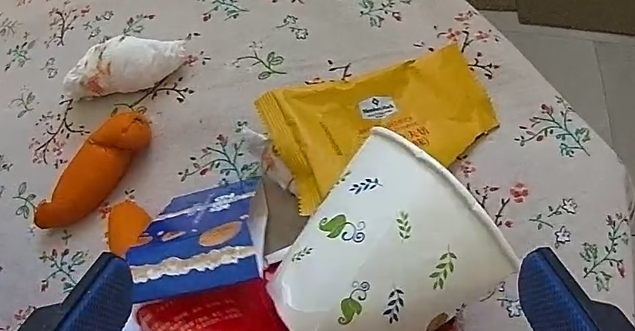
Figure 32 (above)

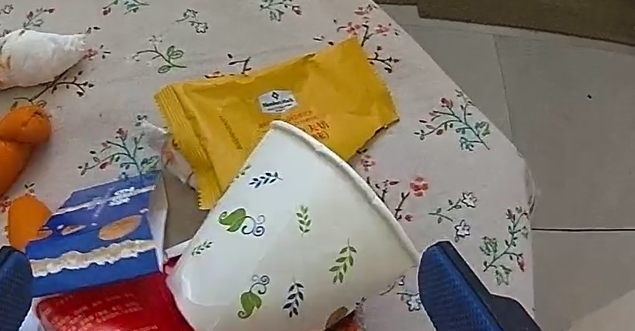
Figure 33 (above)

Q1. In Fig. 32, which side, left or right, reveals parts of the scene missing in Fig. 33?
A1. left

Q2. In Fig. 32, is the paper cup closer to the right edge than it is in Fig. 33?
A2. yes

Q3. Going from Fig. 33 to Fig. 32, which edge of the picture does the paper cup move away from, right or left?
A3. left

